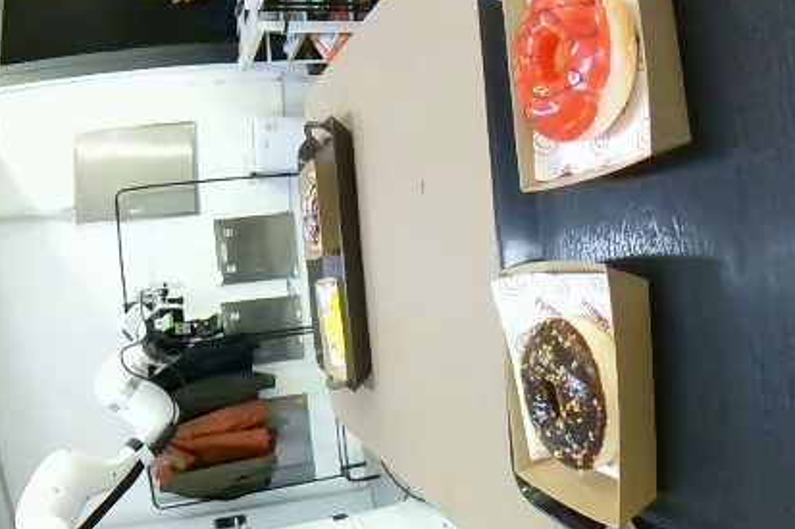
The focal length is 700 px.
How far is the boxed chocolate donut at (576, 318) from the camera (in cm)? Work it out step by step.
Real size ≈ 15.0 cm
Edges: (569, 264), (583, 513)
Apparent size = √((583 − 569)² + (513 − 264)²) = 249 px
Distance = focal length × real size / apparent size = 700 × 15.0 / 249 = 42.2 cm
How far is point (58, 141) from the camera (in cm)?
385.8
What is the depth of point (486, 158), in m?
0.55
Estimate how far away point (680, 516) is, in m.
0.37
